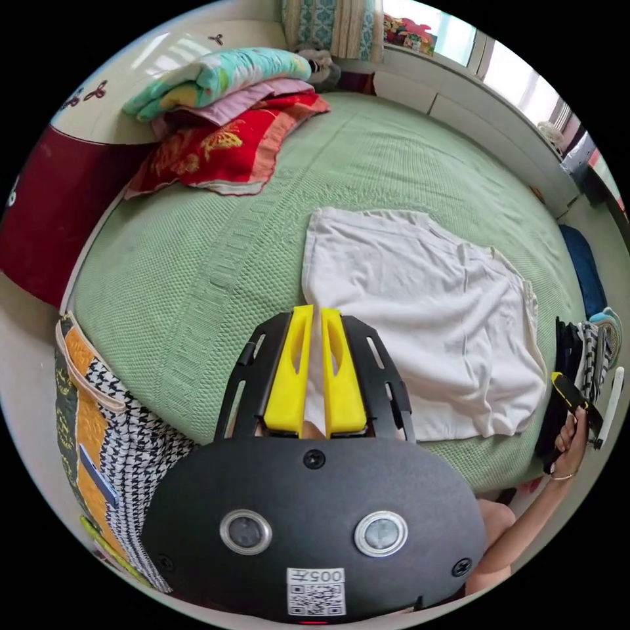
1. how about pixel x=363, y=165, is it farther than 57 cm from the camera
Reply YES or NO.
NO.
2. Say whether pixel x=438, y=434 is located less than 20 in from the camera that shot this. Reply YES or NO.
YES.
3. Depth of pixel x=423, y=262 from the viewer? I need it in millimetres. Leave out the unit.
262
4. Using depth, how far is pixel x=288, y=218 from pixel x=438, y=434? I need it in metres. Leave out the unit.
0.427
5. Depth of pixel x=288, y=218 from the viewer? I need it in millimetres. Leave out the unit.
286
